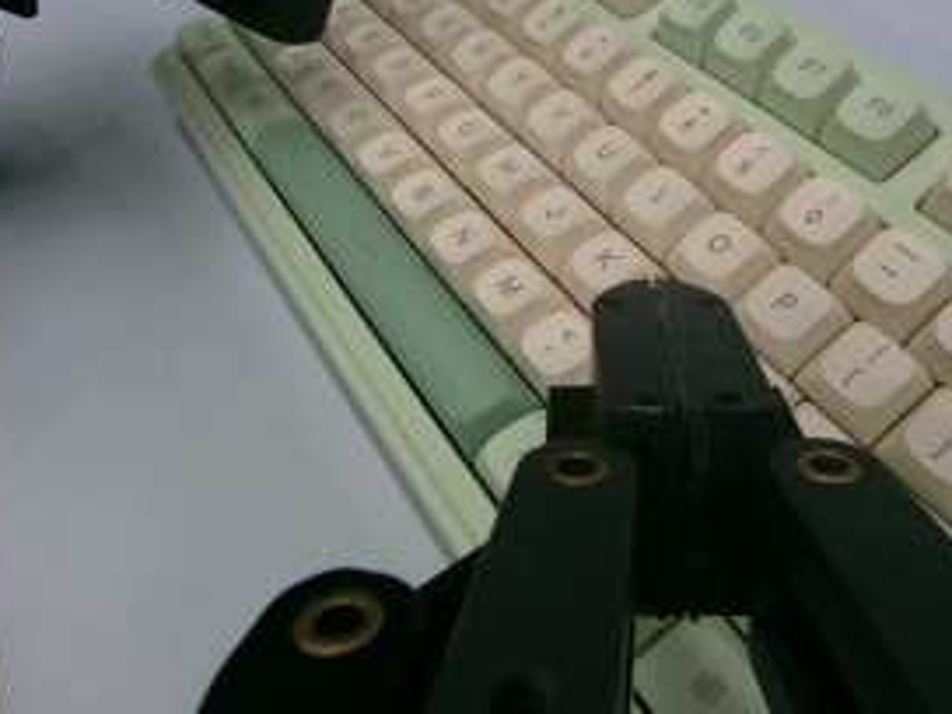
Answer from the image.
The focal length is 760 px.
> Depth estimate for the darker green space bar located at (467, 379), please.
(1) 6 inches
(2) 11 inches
(1)
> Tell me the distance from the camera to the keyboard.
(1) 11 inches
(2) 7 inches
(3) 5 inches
(2)
